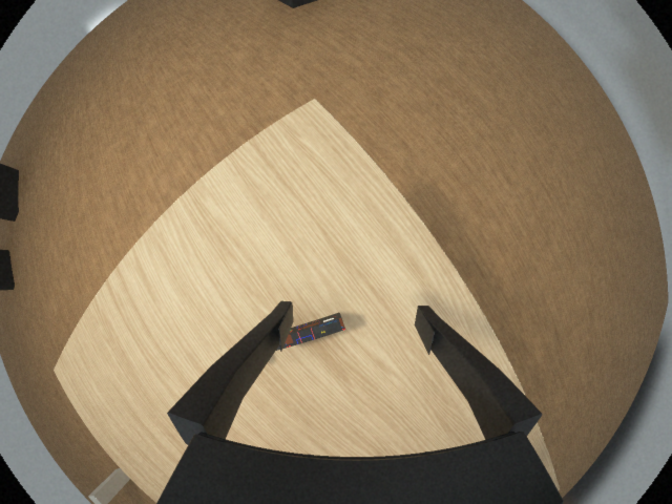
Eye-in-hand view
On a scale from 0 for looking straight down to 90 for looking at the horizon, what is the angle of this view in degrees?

approx. 4 deg

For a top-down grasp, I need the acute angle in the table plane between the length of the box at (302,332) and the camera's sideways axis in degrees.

approx. 19 deg

